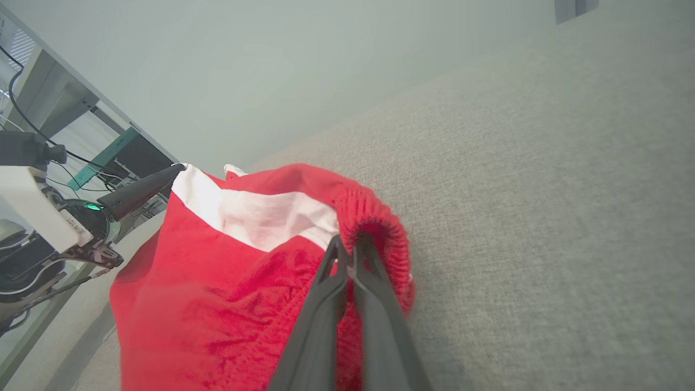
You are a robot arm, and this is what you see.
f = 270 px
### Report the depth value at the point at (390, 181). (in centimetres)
17.1 centimetres.

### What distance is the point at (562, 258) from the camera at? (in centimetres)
9.3 centimetres.

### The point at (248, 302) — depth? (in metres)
0.140 metres.

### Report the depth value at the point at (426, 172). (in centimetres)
15.9 centimetres.

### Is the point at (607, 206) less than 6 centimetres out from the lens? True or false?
False.

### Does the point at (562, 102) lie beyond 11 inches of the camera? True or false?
False.

